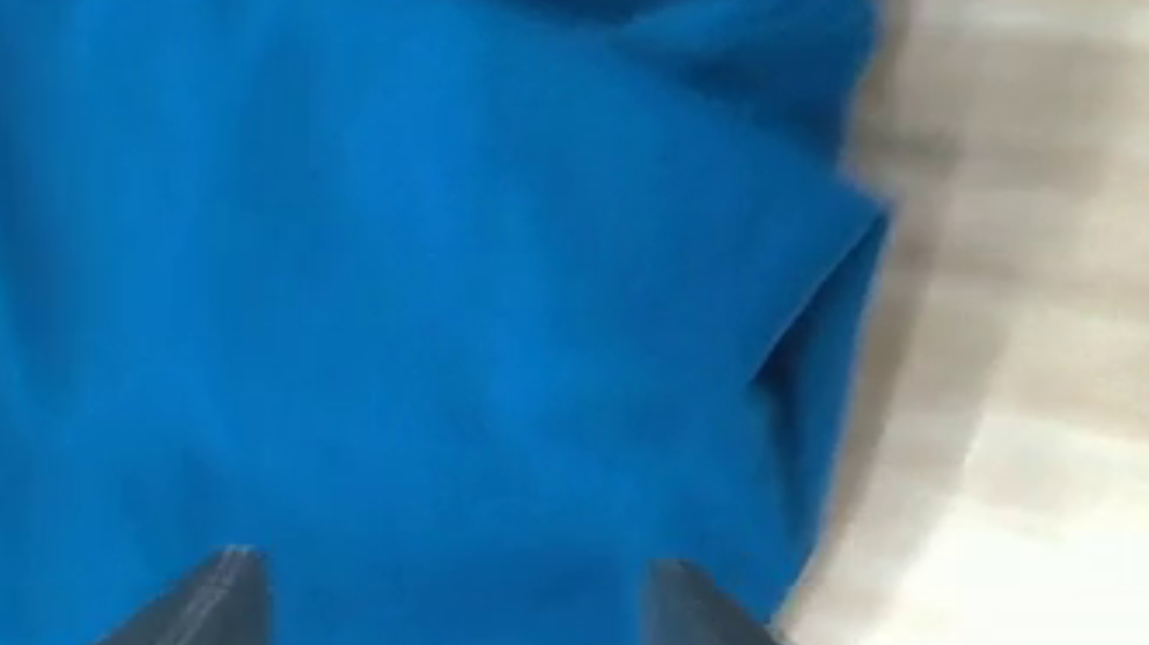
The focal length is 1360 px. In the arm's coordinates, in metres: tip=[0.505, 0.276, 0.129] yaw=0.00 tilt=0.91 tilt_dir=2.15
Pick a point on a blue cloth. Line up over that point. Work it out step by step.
Blue cloth: at (407, 244)
Going straight down, the gripper lands at: (731, 475)
Gap right in the picture ≈ -0.063 m
Gap up in the picture ≈ 0.034 m
Picture right, in the arm's axes = (cos(yaw), sin(yaw)) = (cos(0.00), sin(0.00)) = (1.000, 0.000)
Picture up, in the arm's axes = (-sin(yaw), cos(yaw)) = (0.000, 1.000)
Move = gap right * picture right + gap up * picture up = -0.063 * (1.000, 0.000) + 0.034 * (0.000, 1.000) = (-0.063, 0.034) m
Target = tip + move = (0.505, 0.276) + (-0.063, 0.034) = (0.442, 0.310) m
Distance to move = sqrt((-0.063)^2 + 0.034^2) = 0.072 m
Already lined up (within 0.02 m)? 0.072 >= 0.02, so no
